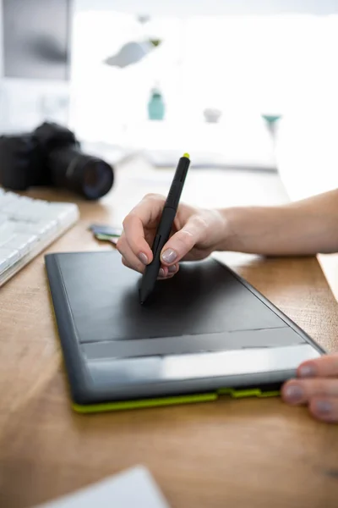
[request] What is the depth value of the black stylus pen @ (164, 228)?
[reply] 745 millimeters
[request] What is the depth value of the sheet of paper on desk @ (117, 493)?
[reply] 500 millimeters
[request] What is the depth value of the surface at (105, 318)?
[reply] 660 millimeters
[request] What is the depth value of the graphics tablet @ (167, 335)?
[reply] 639 millimeters
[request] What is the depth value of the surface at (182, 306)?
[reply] 695 millimeters
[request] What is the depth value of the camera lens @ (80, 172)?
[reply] 989 millimeters
